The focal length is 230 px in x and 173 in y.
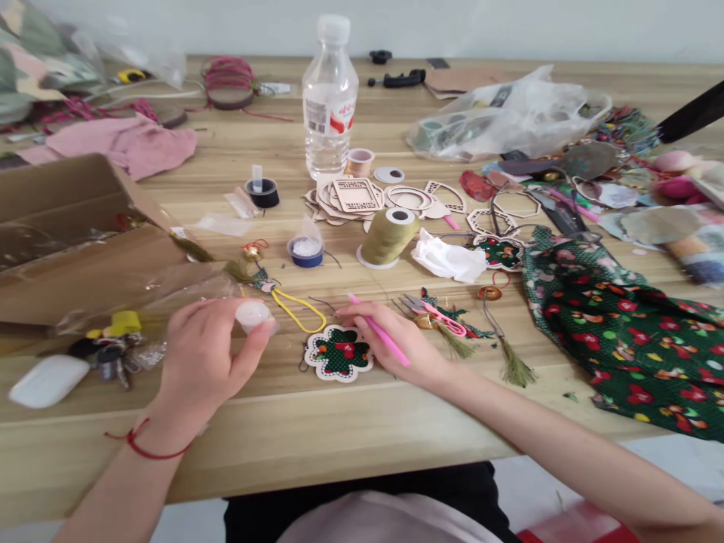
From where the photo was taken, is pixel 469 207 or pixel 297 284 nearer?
pixel 297 284

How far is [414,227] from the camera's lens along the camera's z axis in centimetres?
26.1

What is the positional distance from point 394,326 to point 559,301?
253mm

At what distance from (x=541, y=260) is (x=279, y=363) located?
0.407 m

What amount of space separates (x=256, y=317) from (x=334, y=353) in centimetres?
14.0

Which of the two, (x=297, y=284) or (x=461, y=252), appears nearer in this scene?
(x=297, y=284)

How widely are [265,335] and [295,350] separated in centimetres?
9.9

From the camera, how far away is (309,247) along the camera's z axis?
0.294 metres

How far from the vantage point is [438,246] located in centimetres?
33.2

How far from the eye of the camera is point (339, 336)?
0.283 m

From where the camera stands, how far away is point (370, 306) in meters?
0.239

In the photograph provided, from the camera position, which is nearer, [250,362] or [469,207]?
[250,362]

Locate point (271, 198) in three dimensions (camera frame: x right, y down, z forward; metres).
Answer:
(-0.148, -0.155, 0.366)

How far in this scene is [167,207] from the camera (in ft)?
1.124

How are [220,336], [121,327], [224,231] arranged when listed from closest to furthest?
[220,336], [121,327], [224,231]

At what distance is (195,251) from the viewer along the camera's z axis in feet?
0.758

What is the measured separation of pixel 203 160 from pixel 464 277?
20.46 inches

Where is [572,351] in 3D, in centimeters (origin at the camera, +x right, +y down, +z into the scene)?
(25.1, 12.8, 31.6)

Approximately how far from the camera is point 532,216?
44.1cm

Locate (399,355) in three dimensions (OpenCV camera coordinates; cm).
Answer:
(3.2, 10.0, 21.6)

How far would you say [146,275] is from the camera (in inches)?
8.07

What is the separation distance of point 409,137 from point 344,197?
28.9cm

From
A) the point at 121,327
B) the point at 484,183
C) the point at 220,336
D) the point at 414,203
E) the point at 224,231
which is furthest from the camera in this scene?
the point at 484,183
